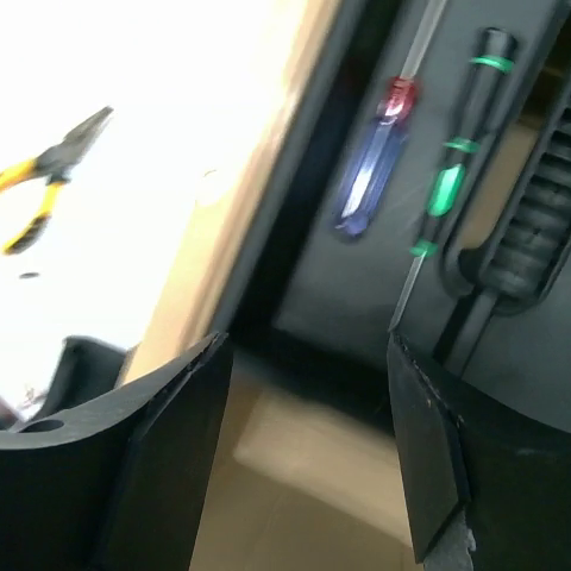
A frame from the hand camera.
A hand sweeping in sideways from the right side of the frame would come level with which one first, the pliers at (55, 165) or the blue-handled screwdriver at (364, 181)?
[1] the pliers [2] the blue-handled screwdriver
2
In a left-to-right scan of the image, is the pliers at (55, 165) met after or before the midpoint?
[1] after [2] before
2
